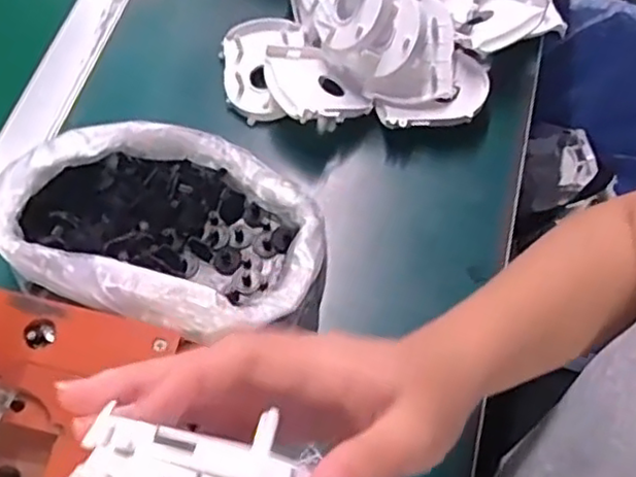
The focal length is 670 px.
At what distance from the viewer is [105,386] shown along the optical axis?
22.4cm

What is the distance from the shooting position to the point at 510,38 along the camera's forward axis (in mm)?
488

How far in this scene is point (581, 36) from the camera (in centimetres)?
79.6

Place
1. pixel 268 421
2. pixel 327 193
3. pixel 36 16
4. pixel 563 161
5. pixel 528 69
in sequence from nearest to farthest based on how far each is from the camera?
pixel 268 421 → pixel 327 193 → pixel 528 69 → pixel 563 161 → pixel 36 16

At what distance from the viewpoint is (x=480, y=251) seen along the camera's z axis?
1.529 ft

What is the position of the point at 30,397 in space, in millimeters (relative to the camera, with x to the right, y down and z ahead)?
(-156, 86, 364)

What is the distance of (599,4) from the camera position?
0.769 meters

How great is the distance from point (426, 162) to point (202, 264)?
0.590 feet

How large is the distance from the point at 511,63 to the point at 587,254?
0.225m

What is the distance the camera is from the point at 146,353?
14.56 inches

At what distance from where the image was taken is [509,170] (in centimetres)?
50.5

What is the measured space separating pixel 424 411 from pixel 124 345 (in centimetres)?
19.5

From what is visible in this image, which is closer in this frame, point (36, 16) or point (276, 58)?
point (276, 58)

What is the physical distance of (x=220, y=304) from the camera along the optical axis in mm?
389

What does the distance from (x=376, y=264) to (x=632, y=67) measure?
0.536m

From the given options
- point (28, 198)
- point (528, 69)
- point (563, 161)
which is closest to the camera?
point (28, 198)

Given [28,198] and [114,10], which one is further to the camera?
[114,10]

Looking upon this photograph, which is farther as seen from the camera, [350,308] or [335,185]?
[335,185]

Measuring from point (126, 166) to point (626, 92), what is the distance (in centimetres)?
64.4

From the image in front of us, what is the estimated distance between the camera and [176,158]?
0.483 metres

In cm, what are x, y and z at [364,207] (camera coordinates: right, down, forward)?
(3.3, -2.2, 48.0)

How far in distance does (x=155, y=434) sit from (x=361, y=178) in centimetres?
31.6

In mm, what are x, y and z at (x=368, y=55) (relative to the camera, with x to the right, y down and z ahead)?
(36, -131, 480)
